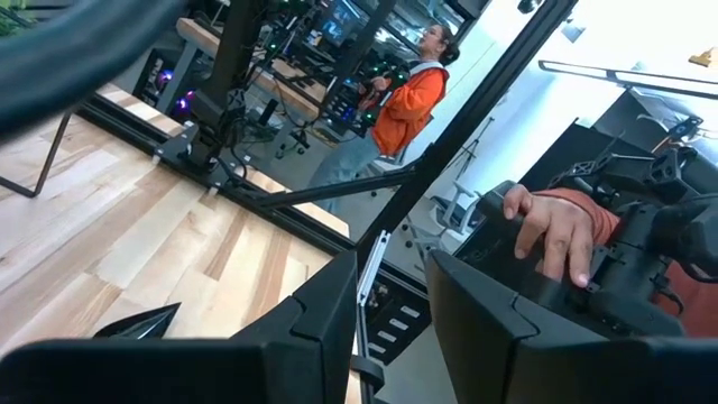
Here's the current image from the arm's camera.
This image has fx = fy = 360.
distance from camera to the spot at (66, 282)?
362 mm
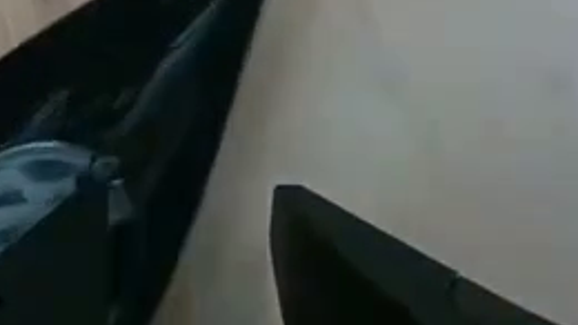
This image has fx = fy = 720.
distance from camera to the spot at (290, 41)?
130 mm
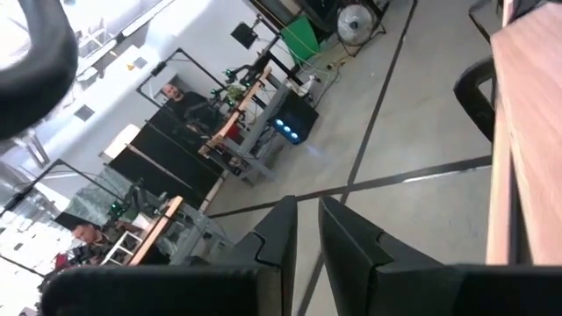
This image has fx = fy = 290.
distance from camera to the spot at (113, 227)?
2995 mm
